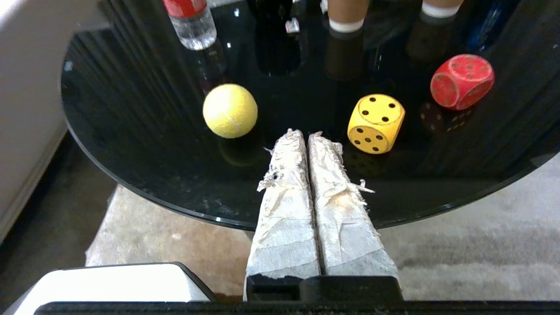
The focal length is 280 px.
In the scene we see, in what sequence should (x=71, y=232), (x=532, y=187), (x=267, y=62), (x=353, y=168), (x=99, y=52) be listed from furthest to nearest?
(x=71, y=232) > (x=532, y=187) > (x=99, y=52) > (x=267, y=62) > (x=353, y=168)

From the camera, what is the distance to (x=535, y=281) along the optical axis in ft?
1.914

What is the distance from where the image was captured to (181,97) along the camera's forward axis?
41.6 centimetres

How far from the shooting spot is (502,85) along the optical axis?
35.7 centimetres

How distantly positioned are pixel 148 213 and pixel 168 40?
0.512 metres

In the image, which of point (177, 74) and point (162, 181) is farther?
point (177, 74)

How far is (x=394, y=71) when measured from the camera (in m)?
0.393

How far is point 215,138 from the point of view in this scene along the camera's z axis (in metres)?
0.363

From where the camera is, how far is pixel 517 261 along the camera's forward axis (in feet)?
2.000

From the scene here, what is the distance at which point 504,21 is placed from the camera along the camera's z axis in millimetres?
423

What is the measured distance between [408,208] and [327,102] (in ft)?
0.560

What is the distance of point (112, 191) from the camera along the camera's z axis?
2.849ft

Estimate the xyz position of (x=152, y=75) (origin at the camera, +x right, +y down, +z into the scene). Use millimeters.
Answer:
(-209, -137, 455)

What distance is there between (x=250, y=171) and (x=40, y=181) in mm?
961

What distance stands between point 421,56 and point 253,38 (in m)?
0.265

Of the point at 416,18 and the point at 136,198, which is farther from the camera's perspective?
the point at 136,198

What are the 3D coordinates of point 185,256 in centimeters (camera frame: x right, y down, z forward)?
(-24.8, 25.3, 73.0)

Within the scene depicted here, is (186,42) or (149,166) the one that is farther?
(186,42)

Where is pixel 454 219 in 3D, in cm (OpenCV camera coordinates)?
(42.5, 14.7, 68.0)

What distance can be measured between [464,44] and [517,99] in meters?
0.118

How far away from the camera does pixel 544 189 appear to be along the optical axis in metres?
0.685

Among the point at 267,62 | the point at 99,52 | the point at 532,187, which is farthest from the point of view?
the point at 532,187

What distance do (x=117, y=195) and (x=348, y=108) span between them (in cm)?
78.9
